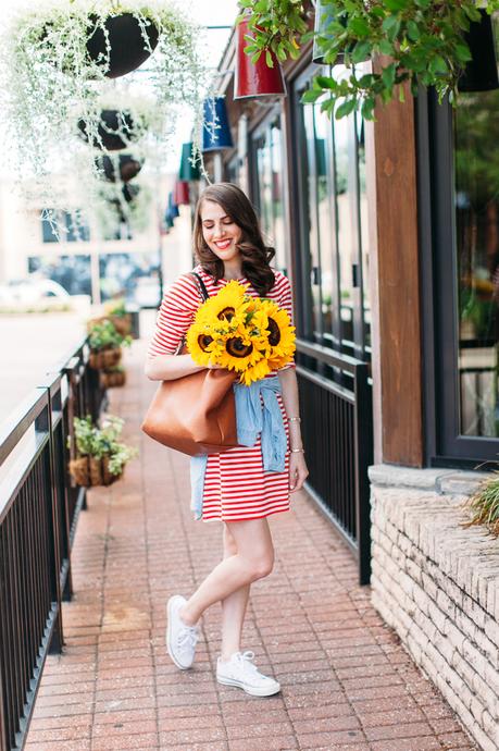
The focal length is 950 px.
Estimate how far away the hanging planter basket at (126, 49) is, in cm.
343.8
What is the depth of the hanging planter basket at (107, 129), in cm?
532.8
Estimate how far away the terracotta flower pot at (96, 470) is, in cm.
568.8
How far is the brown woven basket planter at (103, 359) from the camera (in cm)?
1034.4
